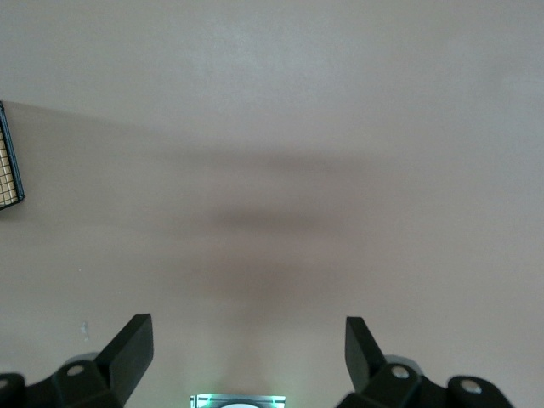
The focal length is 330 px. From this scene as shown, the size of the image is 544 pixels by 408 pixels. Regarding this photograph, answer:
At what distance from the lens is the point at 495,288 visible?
0.619 metres

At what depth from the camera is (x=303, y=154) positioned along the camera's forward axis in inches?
20.83

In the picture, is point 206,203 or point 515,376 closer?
point 206,203

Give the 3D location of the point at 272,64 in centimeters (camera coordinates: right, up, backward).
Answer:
(-0.3, 21.0, -48.7)

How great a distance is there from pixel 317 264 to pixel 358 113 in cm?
26.7

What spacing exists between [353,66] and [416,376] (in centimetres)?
47.4

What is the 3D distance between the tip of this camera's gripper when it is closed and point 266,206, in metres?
0.394

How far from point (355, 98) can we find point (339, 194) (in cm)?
15.5

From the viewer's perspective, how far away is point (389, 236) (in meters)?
0.578

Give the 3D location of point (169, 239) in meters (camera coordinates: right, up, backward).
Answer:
(-0.180, -0.058, -0.565)

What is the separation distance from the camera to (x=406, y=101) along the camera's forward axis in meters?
0.510

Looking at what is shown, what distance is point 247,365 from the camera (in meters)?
0.653

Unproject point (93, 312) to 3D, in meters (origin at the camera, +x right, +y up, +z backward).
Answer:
(-0.336, -0.199, -0.605)

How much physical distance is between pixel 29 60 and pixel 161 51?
19.2 cm

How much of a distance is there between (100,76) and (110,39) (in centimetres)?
5.4

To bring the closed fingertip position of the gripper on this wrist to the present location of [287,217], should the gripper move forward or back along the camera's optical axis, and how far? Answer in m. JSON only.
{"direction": "forward", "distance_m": 0.396}

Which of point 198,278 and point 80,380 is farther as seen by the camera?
point 198,278

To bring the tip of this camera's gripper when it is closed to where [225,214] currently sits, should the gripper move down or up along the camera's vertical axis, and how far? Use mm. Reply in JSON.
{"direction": "up", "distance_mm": 44}

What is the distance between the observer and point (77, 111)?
1.633 feet

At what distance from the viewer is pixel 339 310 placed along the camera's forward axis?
0.621 m

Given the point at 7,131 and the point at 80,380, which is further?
the point at 7,131

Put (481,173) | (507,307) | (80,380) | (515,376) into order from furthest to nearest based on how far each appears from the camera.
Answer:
(515,376) → (507,307) → (481,173) → (80,380)

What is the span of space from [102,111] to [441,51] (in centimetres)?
52.1

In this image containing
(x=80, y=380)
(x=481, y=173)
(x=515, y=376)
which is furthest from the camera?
(x=515, y=376)

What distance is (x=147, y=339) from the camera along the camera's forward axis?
5.78 inches

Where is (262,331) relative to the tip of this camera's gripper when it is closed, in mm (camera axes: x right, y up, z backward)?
(-12, -181, -465)

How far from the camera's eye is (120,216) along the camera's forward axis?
0.550 metres
